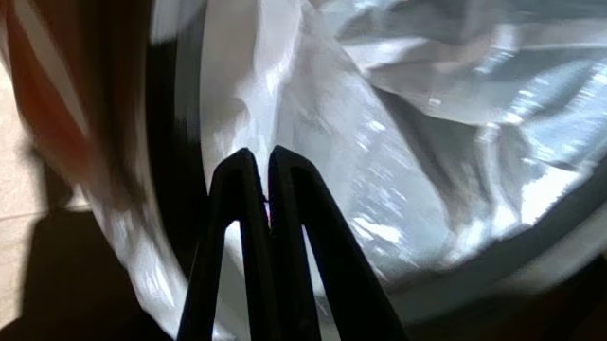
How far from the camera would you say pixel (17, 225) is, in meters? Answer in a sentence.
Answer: The camera depth at pixel (17, 225) is 0.444 meters.
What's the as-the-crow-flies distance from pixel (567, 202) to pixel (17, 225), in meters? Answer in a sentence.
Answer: The 3D distance between pixel (567, 202) and pixel (17, 225) comes to 0.376 meters.
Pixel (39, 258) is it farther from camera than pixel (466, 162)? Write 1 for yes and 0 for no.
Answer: 1
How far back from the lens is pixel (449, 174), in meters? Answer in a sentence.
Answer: From the lens, pixel (449, 174) is about 0.230 meters away.
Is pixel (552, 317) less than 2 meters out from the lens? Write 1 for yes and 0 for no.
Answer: 1
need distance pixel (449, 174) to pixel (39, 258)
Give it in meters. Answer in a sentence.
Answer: The segment joining pixel (449, 174) and pixel (39, 258) has a length of 0.369 meters.
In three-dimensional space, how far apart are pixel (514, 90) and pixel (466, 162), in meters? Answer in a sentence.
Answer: distance from pixel (514, 90) to pixel (466, 162) is roughly 0.029 meters
